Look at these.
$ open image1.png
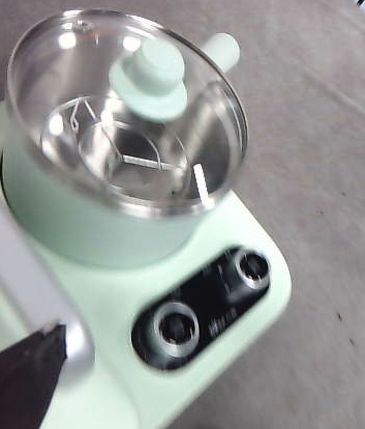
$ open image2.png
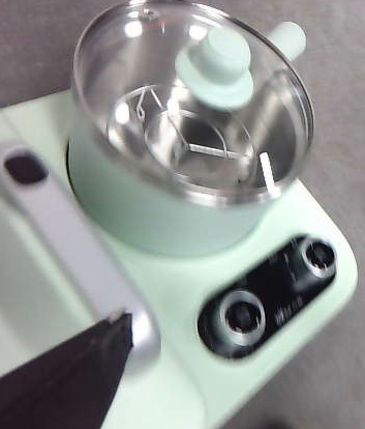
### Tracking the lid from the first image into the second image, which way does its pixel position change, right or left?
right

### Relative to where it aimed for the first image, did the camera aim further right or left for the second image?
left

